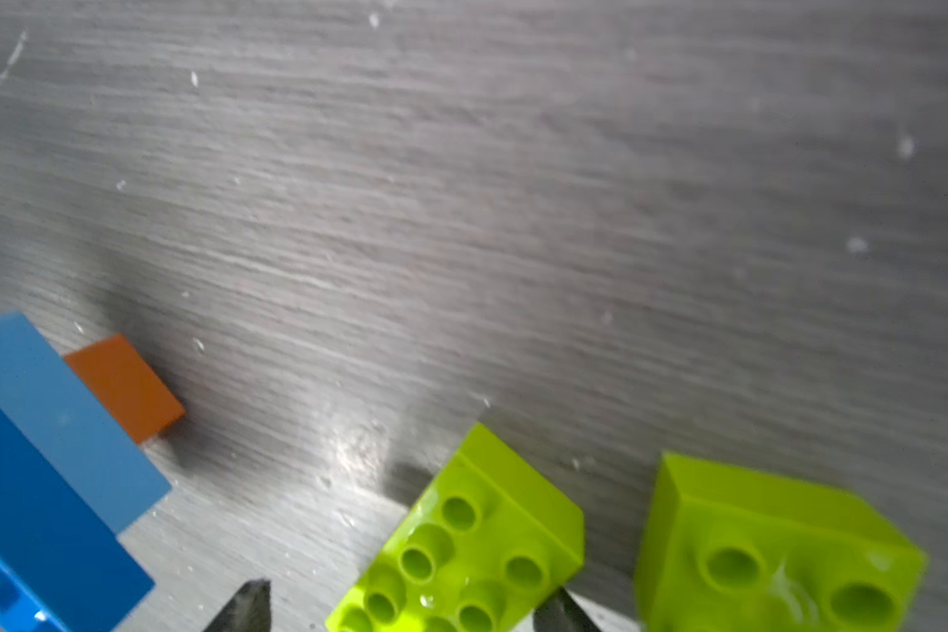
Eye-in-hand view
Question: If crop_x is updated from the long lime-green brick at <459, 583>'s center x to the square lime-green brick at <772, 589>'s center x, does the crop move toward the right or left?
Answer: right

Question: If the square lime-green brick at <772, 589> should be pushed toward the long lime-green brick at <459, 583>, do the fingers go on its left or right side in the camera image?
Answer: right

